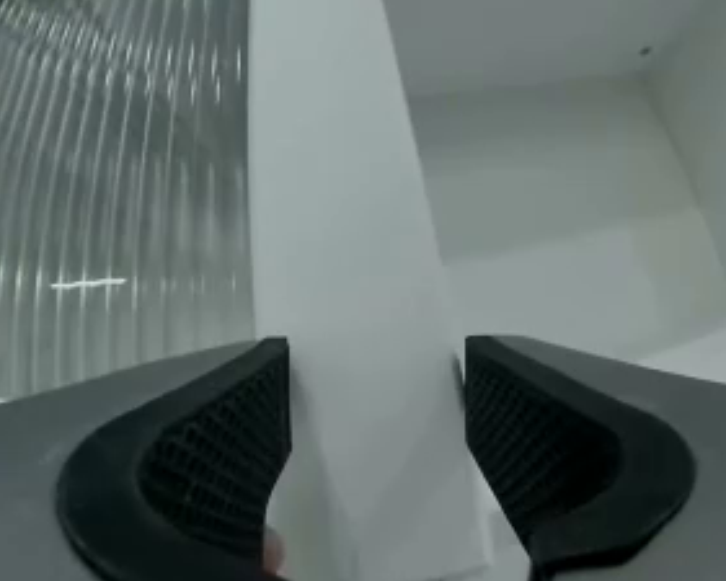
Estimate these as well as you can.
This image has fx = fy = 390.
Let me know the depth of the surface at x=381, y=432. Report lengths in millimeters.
114 millimeters from the camera.
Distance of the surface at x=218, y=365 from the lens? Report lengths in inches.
Maybe 3.5 inches.
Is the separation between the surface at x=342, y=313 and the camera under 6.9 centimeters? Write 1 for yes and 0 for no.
0
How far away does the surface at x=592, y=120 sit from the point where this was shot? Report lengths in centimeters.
Depth: 38.5 centimeters.
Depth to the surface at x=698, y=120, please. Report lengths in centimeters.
Maybe 33.2 centimeters.
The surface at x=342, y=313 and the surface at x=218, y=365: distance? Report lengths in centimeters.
approx 3.7 centimeters
